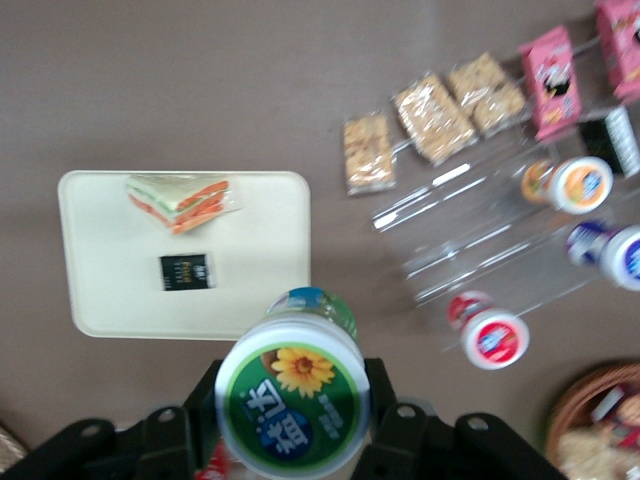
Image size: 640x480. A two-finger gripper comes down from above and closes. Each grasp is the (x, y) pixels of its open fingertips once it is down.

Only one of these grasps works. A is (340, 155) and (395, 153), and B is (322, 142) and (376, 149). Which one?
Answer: A

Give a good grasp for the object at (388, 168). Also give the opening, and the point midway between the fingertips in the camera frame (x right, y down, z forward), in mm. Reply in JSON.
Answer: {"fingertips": [[337, 154], [397, 149]], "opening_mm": 83, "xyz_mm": [60, -123, 537]}

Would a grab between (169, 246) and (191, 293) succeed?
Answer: Yes

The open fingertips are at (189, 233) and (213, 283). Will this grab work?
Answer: No

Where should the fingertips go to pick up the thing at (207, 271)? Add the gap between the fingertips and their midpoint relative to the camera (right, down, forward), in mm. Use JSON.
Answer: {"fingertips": [[188, 245], [192, 292]], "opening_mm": 75, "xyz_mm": [-206, 44, 593]}

